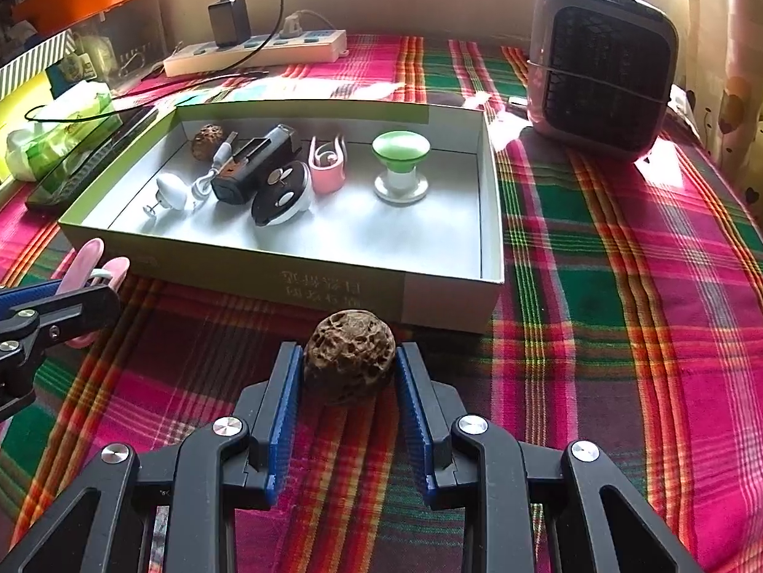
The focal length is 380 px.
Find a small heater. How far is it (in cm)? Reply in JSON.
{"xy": [600, 69], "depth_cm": 19.8}
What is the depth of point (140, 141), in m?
0.24
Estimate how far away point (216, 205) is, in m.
0.23
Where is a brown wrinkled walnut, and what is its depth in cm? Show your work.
Position in the image: (349, 365)
Edges: (304, 356), (395, 356)
Apparent size = 395 - 304 = 91 px
True size ≈ 2.7 cm
Depth = focal length × true size / apparent size = 380 × 2.7 / 91 = 11.3 cm
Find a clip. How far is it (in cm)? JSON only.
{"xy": [85, 269], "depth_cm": 13.5}
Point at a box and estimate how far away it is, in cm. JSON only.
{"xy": [409, 295], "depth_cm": 14.7}
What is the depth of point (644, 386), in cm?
12.7
